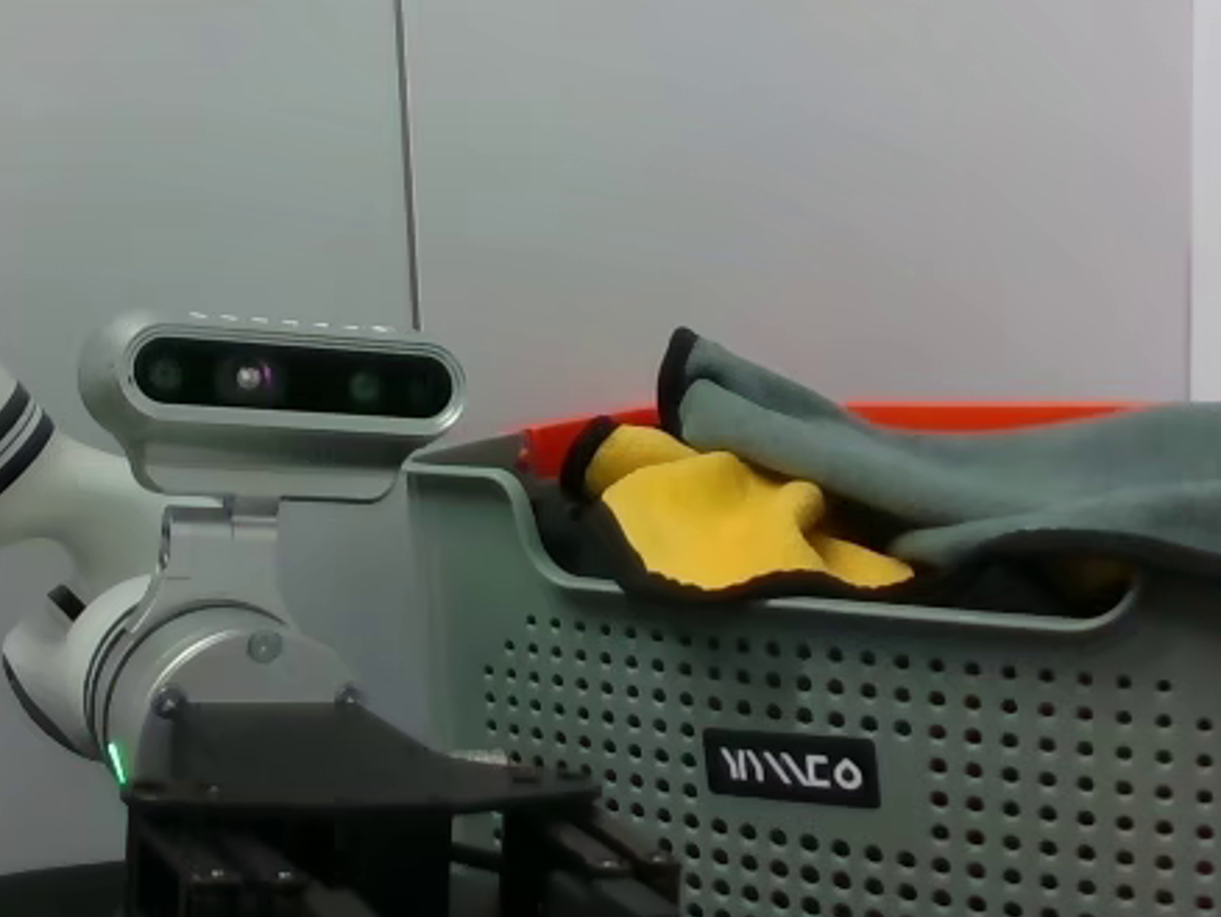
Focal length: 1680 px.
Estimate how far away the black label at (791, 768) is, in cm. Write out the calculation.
Real size ≈ 5.4 cm
Edge pixels: (707, 764), (877, 774)
Size in pixels = √((877 - 707)² + (774 - 764)²) = 170 px
Distance = focal length · real size / size in pixels = 1680 · 5.4 / 170 = 53.4 cm
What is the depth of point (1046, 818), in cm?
48.9
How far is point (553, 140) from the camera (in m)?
0.759
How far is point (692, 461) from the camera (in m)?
0.626
